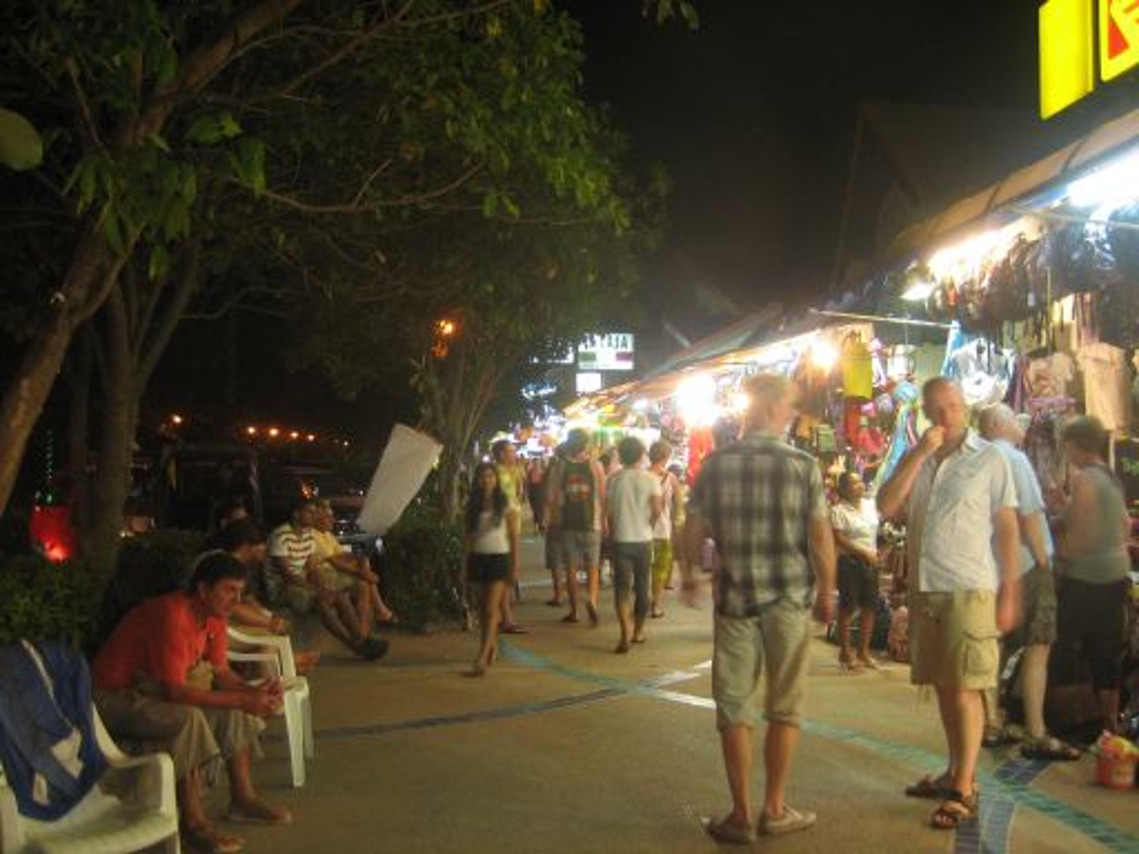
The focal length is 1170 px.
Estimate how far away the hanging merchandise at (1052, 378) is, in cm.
759.0
